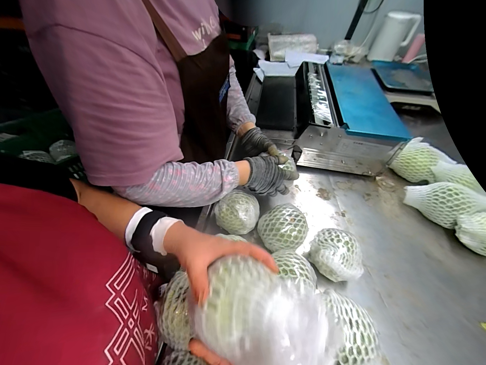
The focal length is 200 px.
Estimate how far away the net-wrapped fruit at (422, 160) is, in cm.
65.7
